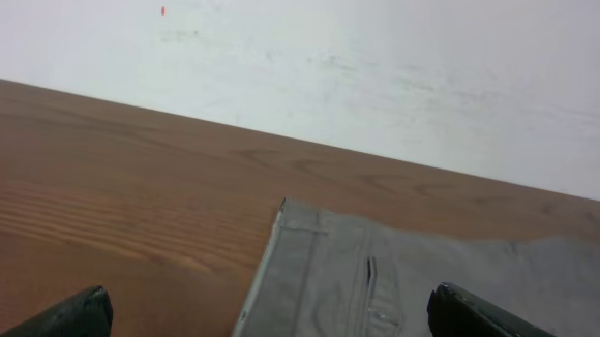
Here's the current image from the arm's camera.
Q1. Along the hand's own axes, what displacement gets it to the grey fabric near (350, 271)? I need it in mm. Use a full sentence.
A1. In the gripper's own frame, the offset from the fingertips to the grey fabric near (350, 271) is 82 mm to the right, 165 mm down and 204 mm forward.

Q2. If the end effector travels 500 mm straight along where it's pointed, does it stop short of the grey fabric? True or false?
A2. false

